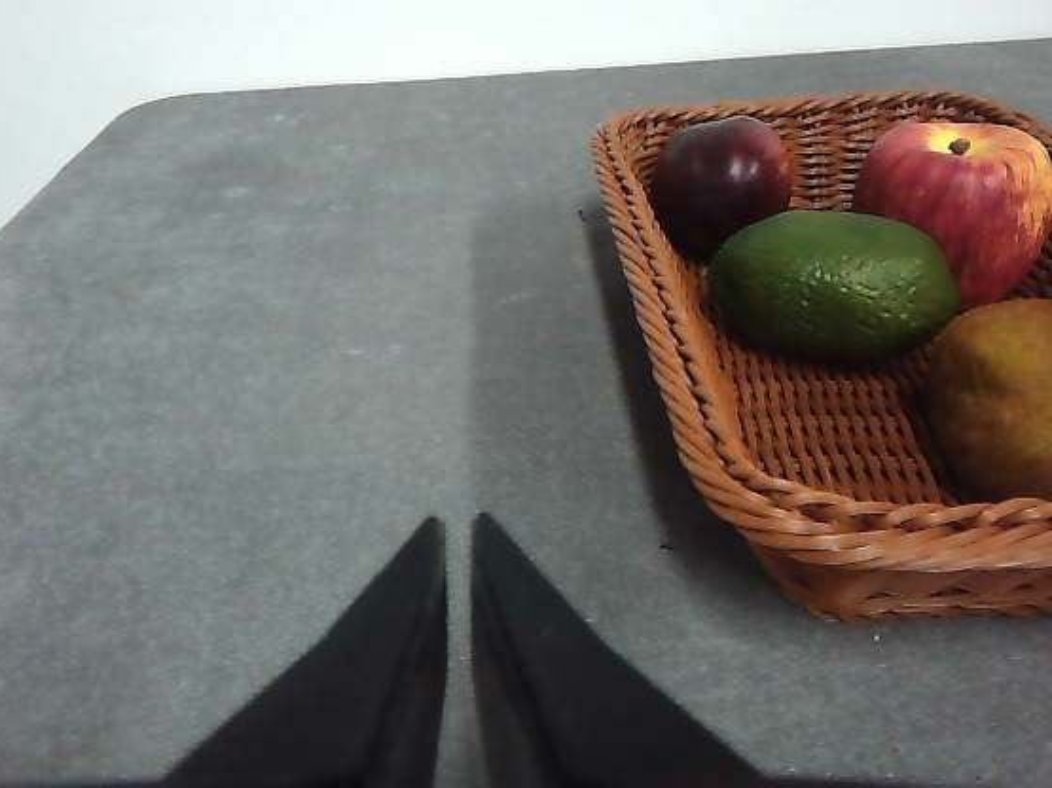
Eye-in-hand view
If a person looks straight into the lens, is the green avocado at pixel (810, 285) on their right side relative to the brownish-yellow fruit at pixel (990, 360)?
Yes
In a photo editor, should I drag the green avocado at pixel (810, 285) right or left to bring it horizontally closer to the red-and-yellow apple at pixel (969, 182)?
Right
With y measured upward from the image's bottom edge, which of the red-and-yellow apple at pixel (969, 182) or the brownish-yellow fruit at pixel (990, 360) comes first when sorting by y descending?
The red-and-yellow apple
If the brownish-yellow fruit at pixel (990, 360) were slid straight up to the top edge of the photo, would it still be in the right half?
Yes
